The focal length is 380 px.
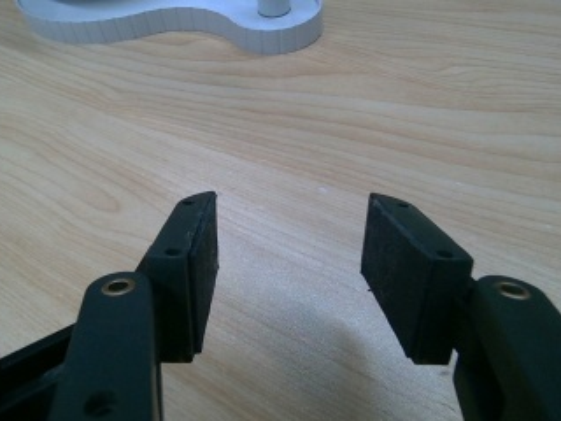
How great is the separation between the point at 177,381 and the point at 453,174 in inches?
5.18

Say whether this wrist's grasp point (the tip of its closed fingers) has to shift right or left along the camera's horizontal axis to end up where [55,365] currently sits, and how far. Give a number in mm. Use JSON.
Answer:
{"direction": "left", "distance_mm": 42}

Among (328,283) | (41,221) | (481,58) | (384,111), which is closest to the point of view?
(328,283)

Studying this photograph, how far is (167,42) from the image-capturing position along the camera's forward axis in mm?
243

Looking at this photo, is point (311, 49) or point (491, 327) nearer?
point (491, 327)

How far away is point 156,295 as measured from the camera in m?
0.073

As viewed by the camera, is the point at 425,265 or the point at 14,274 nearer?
the point at 425,265

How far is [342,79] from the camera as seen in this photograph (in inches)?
8.13

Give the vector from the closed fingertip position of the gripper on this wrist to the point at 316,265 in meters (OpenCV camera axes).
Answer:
(0.010, 0.013, 0.025)

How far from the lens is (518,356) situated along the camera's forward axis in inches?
2.12

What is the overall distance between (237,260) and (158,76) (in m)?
0.137

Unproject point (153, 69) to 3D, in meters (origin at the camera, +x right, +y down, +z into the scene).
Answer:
(-0.076, -0.085, 0.224)

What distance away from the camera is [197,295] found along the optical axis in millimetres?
77

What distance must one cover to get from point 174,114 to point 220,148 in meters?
0.038

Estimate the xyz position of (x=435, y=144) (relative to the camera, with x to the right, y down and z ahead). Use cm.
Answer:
(6.9, -2.9, 17.3)

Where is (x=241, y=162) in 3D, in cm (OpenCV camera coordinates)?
(-1.8, -2.2, 17.2)

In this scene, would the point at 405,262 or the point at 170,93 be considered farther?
the point at 170,93

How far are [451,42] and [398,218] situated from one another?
0.182 metres

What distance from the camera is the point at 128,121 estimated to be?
0.195 metres

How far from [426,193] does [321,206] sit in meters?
0.043

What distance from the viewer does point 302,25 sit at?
0.220 meters

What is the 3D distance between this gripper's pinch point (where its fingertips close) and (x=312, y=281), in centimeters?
2.9

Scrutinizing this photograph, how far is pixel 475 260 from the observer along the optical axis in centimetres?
13.7

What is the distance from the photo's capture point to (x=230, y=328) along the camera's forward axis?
125 millimetres

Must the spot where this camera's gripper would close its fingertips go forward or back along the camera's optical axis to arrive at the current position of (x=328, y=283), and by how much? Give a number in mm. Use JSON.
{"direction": "forward", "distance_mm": 21}

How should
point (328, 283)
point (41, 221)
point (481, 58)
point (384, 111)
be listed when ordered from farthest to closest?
point (481, 58)
point (384, 111)
point (41, 221)
point (328, 283)

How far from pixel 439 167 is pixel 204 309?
12.3 centimetres
